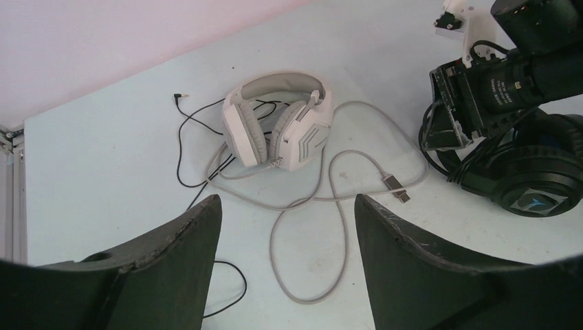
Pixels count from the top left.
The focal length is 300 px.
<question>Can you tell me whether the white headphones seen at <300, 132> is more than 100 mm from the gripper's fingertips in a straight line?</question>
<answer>Yes.</answer>
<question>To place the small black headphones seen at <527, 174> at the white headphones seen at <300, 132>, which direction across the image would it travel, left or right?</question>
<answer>Left.</answer>
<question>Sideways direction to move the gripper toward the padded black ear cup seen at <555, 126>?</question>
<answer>Right.</answer>
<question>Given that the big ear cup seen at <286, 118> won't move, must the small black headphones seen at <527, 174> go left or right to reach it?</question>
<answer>Left.</answer>
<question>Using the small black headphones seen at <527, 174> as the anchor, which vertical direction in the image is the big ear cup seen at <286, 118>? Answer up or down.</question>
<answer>Up.</answer>
